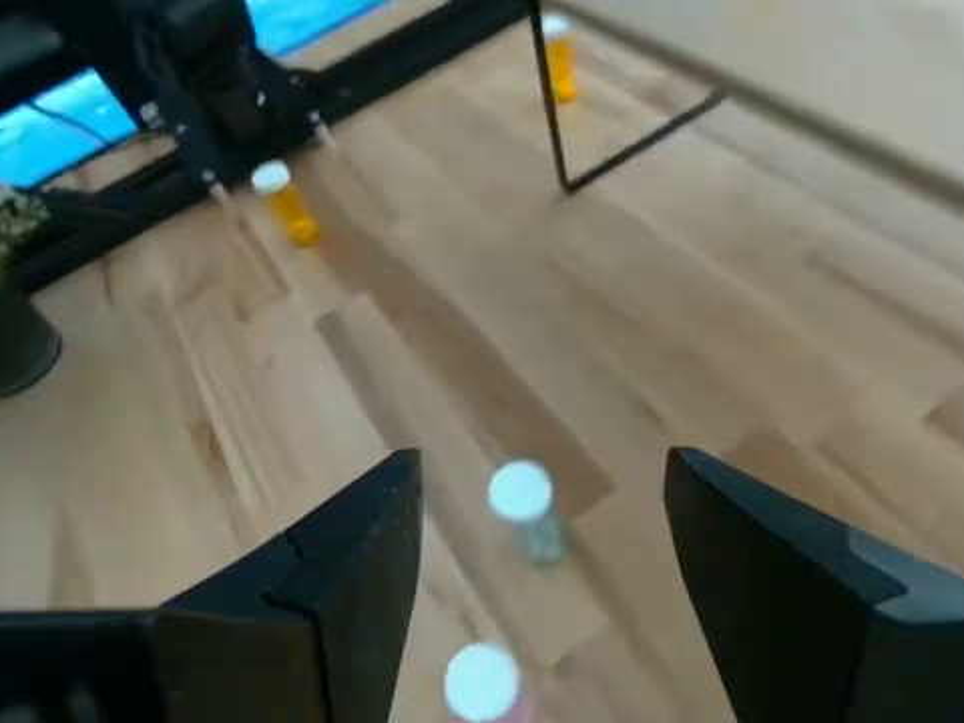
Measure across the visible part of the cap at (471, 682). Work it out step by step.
True size ≈ 2.7 cm
Edges: (444, 682), (519, 682)
Size in pixels = 519 - 444 = 75 px
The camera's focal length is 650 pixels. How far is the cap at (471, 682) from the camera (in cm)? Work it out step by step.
Distance from the camera = focal length · true size / size in pixels = 650 · 2.7 / 75 = 23.4 cm
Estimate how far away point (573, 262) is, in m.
0.430
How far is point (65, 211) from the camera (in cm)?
52.8
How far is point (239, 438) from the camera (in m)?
0.406
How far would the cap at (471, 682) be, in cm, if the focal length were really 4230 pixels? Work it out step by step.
Distance from the camera = focal length · true size / size in pixels = 4230 · 2.7 / 75 = 152.3 cm
